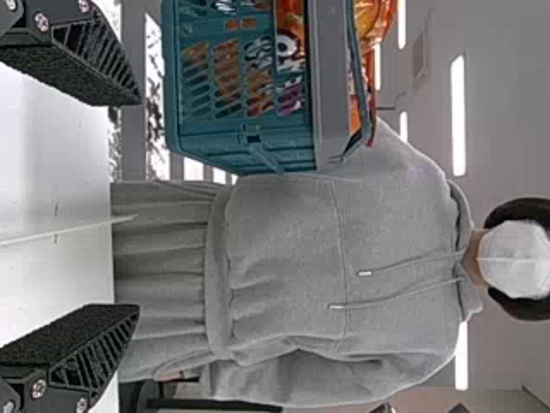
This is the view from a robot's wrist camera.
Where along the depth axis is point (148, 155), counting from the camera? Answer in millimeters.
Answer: 2518 mm
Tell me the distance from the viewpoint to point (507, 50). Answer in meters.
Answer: 3.041 m
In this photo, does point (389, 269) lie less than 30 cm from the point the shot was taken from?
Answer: No
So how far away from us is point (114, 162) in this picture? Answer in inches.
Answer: 81.5 in
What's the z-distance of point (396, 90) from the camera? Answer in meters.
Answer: 6.765 m
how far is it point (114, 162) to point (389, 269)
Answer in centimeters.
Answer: 183.9 cm
